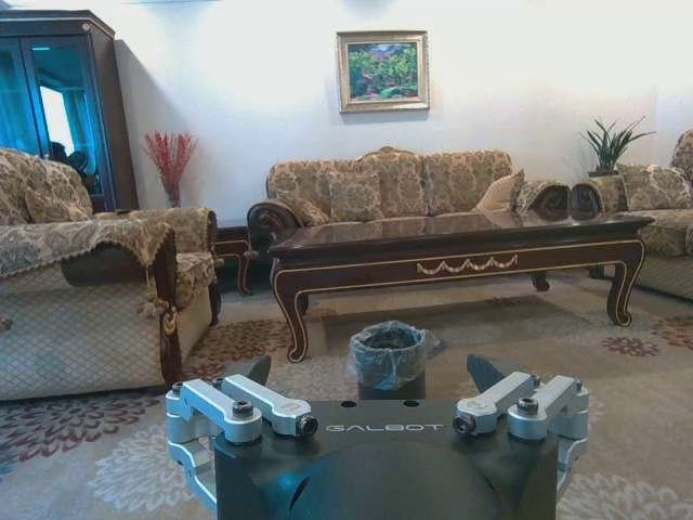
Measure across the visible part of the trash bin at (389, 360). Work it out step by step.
Real span ≈ 23.2 cm
Edge pixels: (349, 360), (426, 360)
Apparent span = 426 - 349 = 77 px
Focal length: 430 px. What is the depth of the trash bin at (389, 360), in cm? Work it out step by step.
Depth = focal length · real span / apparent span = 430 · 23.2 / 77 = 129.6 cm
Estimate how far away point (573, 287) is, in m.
2.702
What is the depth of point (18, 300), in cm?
147.3
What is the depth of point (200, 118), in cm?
358.6
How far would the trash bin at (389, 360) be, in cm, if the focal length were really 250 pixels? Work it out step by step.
Depth = focal length · real span / apparent span = 250 · 23.2 / 77 = 75.3 cm
